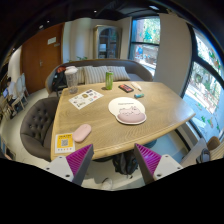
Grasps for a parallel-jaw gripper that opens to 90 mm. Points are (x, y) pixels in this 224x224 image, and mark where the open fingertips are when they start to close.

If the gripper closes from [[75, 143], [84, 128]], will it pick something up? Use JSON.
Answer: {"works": false, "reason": "finger_hits_object"}

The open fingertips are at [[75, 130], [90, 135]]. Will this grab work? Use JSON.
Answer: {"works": true}

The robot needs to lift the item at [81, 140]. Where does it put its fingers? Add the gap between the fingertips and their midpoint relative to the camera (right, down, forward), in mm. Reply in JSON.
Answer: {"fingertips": [[75, 129], [89, 137]], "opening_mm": 85, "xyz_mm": [-135, 97, 372]}

